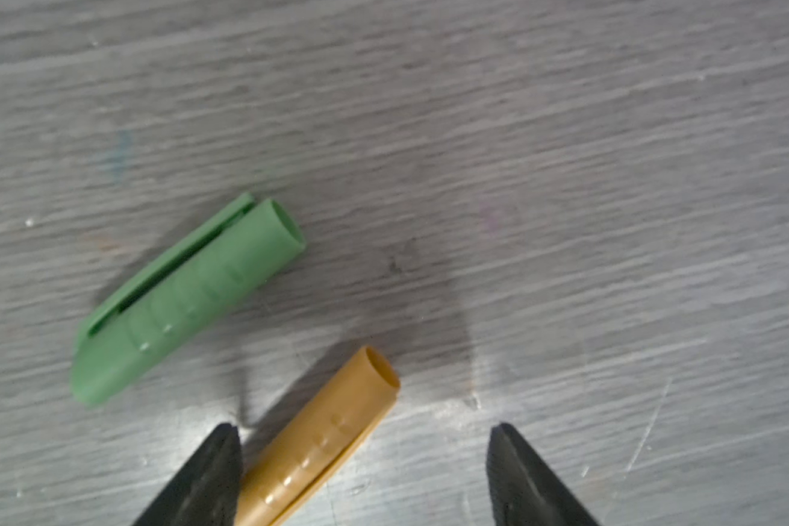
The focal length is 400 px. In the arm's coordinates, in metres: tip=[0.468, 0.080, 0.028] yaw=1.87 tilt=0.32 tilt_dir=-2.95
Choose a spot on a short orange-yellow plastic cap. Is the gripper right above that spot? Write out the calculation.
Short orange-yellow plastic cap: pixel (321, 446)
Spot straight below the gripper: (362, 443)
Gap right in the image ≈ -0.009 m
Gap up in the image ≈ 0.000 m
Image right, in the arm's axes = (cos(yaw), sin(yaw)) = (cos(1.87), sin(1.87)) = (-0.295, 0.956)
Image up, in the arm's axes = (-sin(yaw), cos(yaw)) = (-0.956, -0.295)
Move = gap right × image right + gap up × image up = -0.009 × (-0.295, 0.956) + 0.000 × (-0.956, -0.295) = (0.003, -0.009) m
New position = tip + move = (0.468, 0.080) + (0.003, -0.009) = (0.471, 0.071) m
Distance to move = √(0.003² + (-0.009)²) = 0.009 m
Lined up (within 0.02 m)? 0.009 < 0.02, so yes
